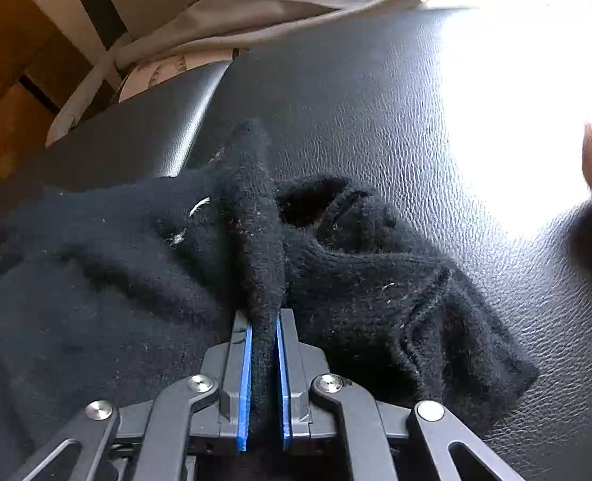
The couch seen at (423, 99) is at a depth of 17.3 cm.
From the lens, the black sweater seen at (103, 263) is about 15.8 cm away.
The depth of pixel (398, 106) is 17.8 cm.
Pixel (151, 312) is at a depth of 14.9 cm.
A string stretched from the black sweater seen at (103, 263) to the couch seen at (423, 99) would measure 20.8 cm.
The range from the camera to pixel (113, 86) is 73.1 cm.
